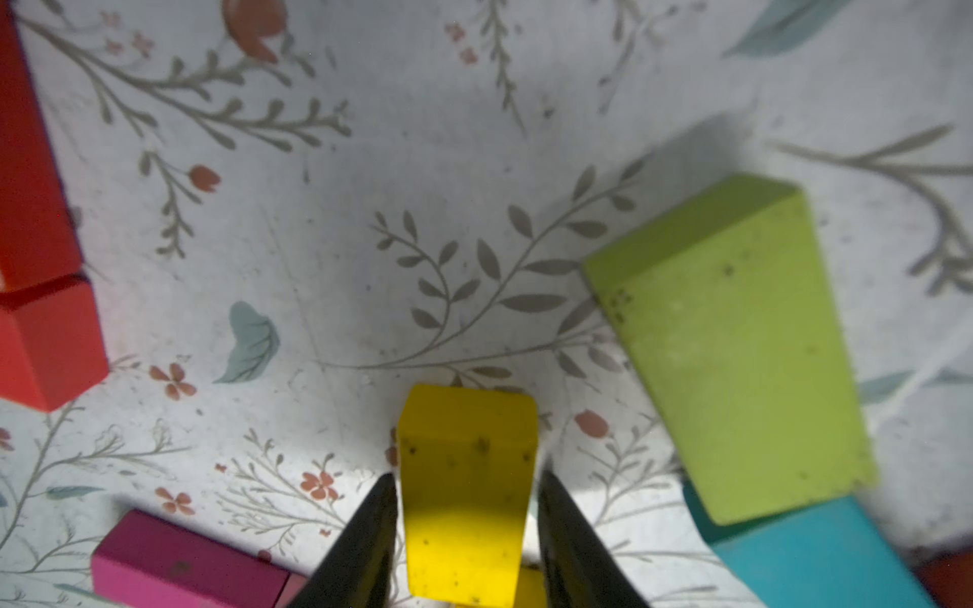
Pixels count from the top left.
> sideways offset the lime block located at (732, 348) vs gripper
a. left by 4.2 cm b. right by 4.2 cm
b
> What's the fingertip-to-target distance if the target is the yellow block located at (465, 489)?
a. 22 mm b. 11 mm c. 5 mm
a
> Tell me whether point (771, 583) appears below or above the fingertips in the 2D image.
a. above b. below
b
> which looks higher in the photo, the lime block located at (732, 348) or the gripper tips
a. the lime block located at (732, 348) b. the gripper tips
a
